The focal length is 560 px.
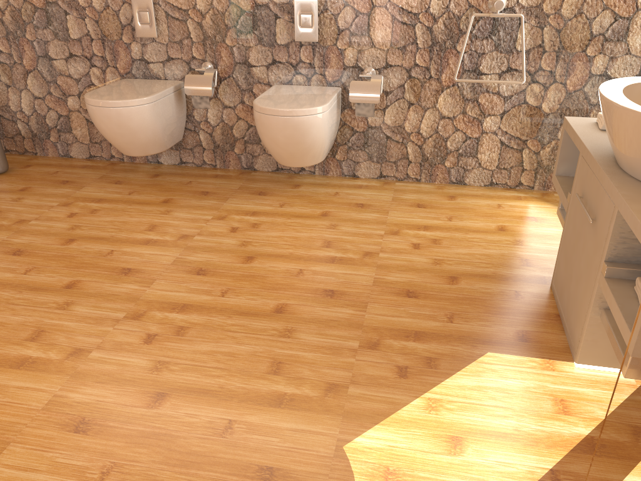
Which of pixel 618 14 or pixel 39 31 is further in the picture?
pixel 39 31

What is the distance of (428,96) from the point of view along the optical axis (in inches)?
112

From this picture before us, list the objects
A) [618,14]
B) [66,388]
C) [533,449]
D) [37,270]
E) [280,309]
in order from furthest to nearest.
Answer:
[618,14]
[37,270]
[280,309]
[66,388]
[533,449]

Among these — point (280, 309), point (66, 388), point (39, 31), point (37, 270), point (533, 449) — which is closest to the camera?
point (533, 449)

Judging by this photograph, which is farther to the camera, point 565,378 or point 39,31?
point 39,31

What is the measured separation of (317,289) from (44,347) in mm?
949

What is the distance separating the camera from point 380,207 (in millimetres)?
2784

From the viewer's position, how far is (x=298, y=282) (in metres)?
2.15

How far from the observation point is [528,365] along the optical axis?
1.72 m

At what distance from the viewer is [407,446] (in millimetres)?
1437

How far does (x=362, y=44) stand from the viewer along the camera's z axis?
2793 millimetres

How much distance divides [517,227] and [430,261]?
1.83 ft

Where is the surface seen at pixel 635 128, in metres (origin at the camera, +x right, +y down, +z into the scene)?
(0.81, -0.29, 1.43)

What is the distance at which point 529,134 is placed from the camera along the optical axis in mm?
2826

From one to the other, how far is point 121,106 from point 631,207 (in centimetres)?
223

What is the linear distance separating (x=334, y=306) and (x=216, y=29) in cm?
172

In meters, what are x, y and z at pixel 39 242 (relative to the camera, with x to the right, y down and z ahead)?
(-1.25, 0.01, 2.46)

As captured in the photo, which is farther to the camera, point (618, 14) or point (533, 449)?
point (618, 14)

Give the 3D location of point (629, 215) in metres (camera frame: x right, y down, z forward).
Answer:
(0.76, -0.06, 1.37)

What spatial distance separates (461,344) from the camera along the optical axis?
181cm

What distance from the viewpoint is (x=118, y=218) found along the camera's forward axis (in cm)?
268

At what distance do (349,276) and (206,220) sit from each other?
2.77 ft

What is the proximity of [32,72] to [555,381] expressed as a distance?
10.4 ft
